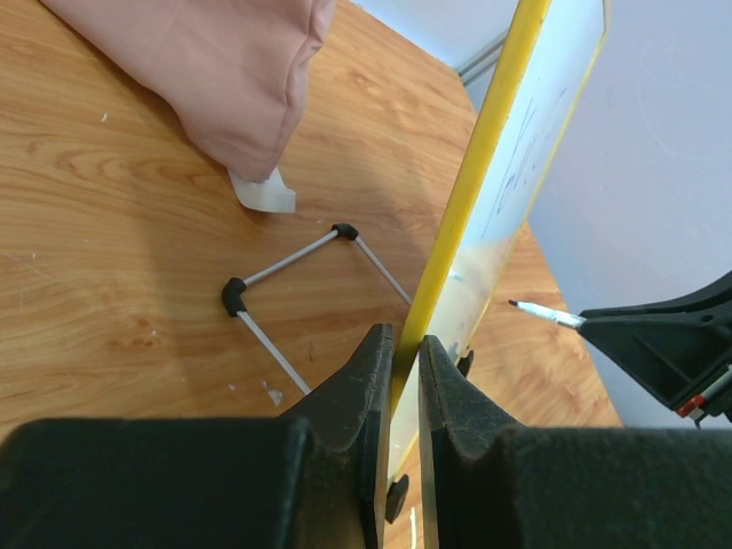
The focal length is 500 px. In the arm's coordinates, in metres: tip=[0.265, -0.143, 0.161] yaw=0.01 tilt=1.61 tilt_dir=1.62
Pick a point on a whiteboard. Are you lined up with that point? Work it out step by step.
Whiteboard: pixel (518, 88)
Where the gripper would land, going straight down: (405, 341)
Error right in the picture ≈ -0.035 m (measured parallel to the ground, though from here the point appears right of the landing spot)
Error up in the picture ≈ 0.016 m
Picture right, in the arm's axes = (cos(yaw), sin(yaw)) = (cos(0.01), sin(0.01)) = (1.000, 0.010)
Picture up, in the arm's axes = (-sin(yaw), cos(yaw)) = (-0.010, 1.000)
Move = error right × picture right + error up × picture up = -0.035 × (1.000, 0.010) + 0.016 × (-0.010, 1.000) = (-0.035, 0.016) m
Goal = tip + move = (0.265, -0.143) + (-0.035, 0.016) = (0.230, -0.127) m
Distance to move = √((-0.035)² + 0.016²) = 0.038 m
Lined up (within 0.02 m)? 0.038 ≥ 0.02, so no
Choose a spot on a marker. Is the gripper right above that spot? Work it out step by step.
Marker: pixel (558, 317)
Where the gripper would land, going straight down: (405, 341)
Error right in the picture ≈ 0.195 m
Error up in the picture ≈ 0.143 m
Picture right, in the arm's axes = (cos(yaw), sin(yaw)) = (cos(0.01), sin(0.01)) = (1.000, 0.010)
Picture up, in the arm's axes = (-sin(yaw), cos(yaw)) = (-0.010, 1.000)
Move = error right × picture right + error up × picture up = 0.195 × (1.000, 0.010) + 0.143 × (-0.010, 1.000) = (0.194, 0.145) m
Goal = tip + move = (0.265, -0.143) + (0.194, 0.145) = (0.459, 0.002) m
Distance to move = √(0.194² + 0.145²) = 0.242 m
Lined up (within 0.02 m)? 0.242 ≥ 0.02, so no
